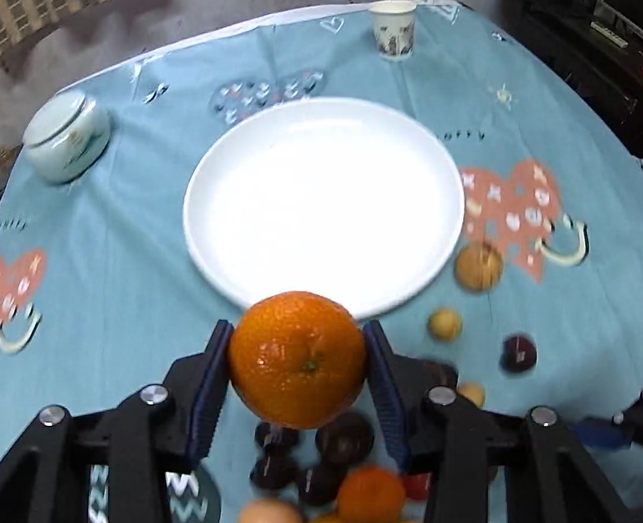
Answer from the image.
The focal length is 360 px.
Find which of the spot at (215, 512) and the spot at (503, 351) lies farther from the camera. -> The spot at (503, 351)
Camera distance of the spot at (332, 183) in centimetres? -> Roughly 34.5 cm
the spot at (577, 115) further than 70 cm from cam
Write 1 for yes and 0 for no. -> 0
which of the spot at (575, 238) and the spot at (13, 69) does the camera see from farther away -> The spot at (13, 69)
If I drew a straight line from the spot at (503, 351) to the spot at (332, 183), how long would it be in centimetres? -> Roughly 22.3 cm
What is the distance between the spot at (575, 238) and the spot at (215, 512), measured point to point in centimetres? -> Roughly 40.9 cm
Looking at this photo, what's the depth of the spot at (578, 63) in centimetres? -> Roughly 75.2 cm
